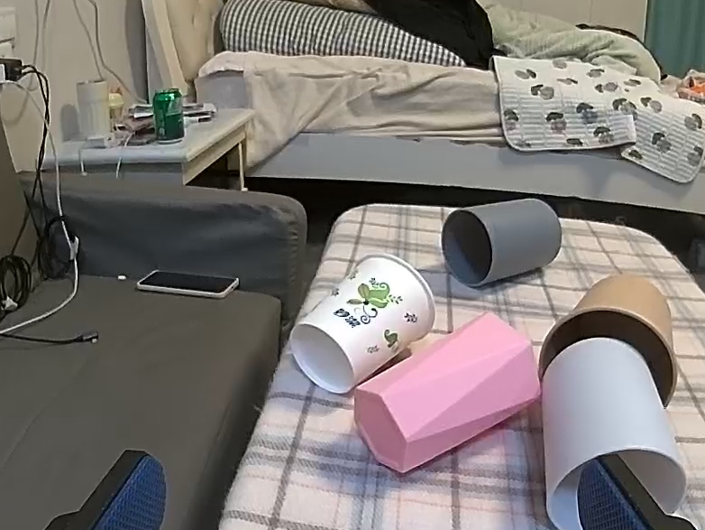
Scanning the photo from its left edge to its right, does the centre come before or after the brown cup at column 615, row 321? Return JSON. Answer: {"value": "before"}
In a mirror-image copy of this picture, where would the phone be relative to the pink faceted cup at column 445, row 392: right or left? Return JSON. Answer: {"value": "right"}
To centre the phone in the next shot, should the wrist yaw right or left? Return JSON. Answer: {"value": "left"}
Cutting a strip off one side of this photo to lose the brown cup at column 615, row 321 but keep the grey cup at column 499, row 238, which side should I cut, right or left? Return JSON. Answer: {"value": "right"}
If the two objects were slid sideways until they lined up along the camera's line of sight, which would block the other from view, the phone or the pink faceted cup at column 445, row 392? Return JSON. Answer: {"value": "the pink faceted cup"}
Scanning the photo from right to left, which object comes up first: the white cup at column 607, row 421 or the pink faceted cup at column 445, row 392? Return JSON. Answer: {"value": "the white cup"}
